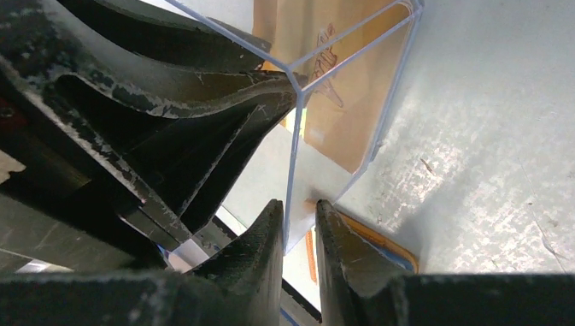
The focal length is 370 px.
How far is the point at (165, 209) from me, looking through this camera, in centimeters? around 10.7 cm
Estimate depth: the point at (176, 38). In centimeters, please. around 12.5 cm
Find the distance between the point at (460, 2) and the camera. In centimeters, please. around 10.7 cm
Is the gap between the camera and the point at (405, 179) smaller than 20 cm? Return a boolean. true
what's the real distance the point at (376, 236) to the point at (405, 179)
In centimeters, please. around 5.4 cm
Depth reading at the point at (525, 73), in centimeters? around 10.5 cm
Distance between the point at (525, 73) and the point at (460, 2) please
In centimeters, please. around 2.8 cm
